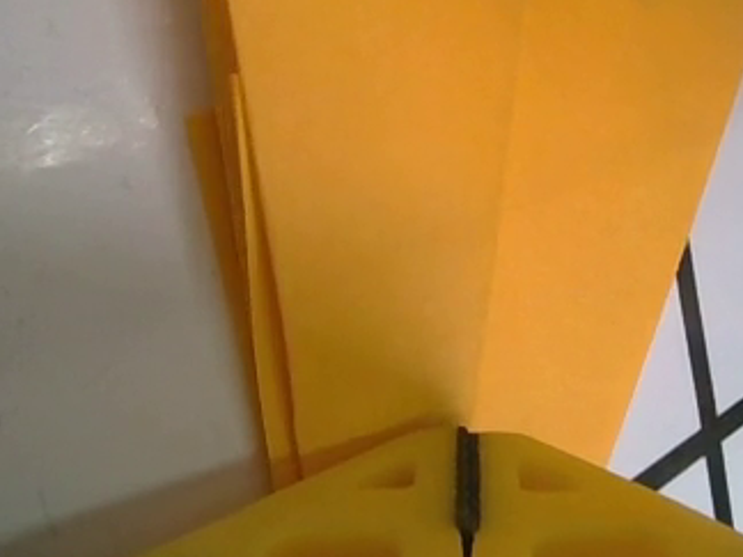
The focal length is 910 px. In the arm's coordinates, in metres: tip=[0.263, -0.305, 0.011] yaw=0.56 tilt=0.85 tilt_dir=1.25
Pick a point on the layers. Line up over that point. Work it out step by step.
Layers: at (416, 99)
Going straight down, the gripper lands at: (439, 467)
Offset right in the picture ≈ -0.007 m
Offset up in the picture ≈ 0.039 m
Picture right, in the arm's axes = (cos(yaw), sin(yaw)) = (cos(0.56), sin(0.56)) = (0.847, 0.531)
Picture up, in the arm's axes = (-sin(yaw), cos(yaw)) = (-0.531, 0.847)
Move = offset right × picture right + offset up × picture up = -0.007 × (0.847, 0.531) + 0.039 × (-0.531, 0.847) = (-0.027, 0.029) m
Goal = tip + move = (0.263, -0.305) + (-0.027, 0.029) = (0.236, -0.276) m
Length of the move = √((-0.027)² + 0.029²) = 0.040 m
Lined up already (within 0.02 m)? 0.040 ≥ 0.02, so no
